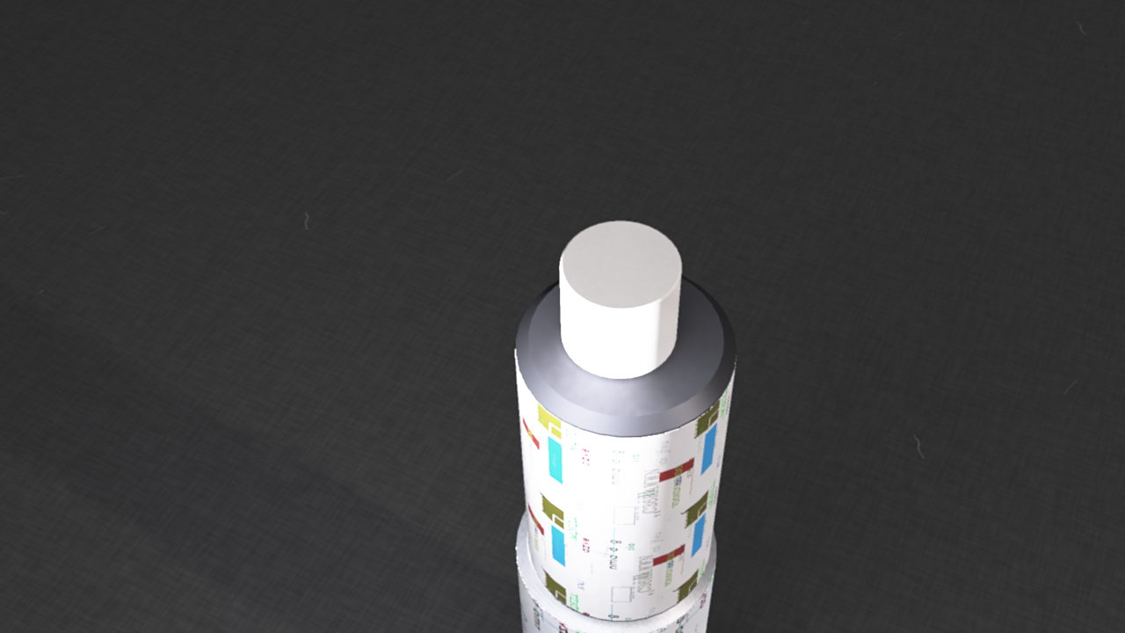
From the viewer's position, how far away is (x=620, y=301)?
1.206 ft

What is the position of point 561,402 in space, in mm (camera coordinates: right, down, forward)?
(0, 25, 386)

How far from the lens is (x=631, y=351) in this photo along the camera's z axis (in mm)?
380

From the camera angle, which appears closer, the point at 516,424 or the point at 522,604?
the point at 522,604

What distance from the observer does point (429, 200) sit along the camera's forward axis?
0.860 m

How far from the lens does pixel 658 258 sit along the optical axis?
377 millimetres

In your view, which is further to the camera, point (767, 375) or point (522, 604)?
point (767, 375)

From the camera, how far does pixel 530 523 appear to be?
462 mm

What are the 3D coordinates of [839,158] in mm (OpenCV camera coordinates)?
(181, -103, 878)

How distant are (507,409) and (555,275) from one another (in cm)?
10.3

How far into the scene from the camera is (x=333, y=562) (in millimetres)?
695

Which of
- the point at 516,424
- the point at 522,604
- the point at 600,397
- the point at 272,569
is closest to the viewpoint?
the point at 600,397

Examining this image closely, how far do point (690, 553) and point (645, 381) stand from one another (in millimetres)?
88

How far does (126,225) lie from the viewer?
2.787 feet

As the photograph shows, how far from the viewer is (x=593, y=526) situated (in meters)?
0.423

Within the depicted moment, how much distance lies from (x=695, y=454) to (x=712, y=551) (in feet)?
0.342

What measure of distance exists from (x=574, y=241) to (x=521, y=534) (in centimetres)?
15.7
